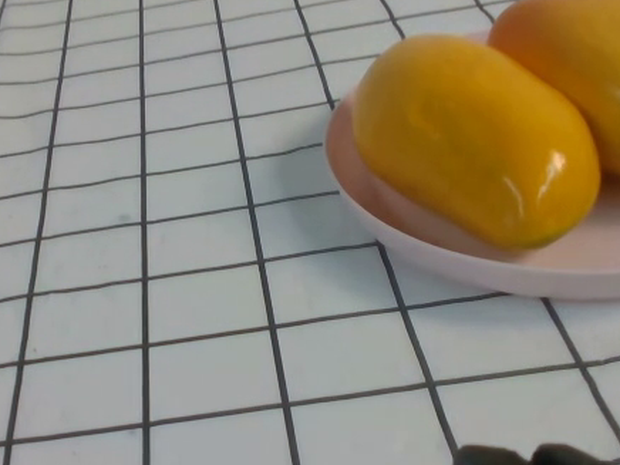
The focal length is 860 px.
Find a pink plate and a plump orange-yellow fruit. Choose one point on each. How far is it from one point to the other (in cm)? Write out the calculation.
Pink plate: pixel (597, 263), depth ≈ 31.0 cm
Plump orange-yellow fruit: pixel (455, 125), depth ≈ 30.2 cm
Difference in the image plane ≈ 7.1 cm
Depth difference = 31.0 - 30.2 = 0.8 cm
Distance = √(difference in the image plane² + depth difference²) = √(7.1² + 0.8²) = 7.1 cm
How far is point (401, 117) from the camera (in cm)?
31.6
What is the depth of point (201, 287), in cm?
33.9
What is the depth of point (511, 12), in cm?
35.0
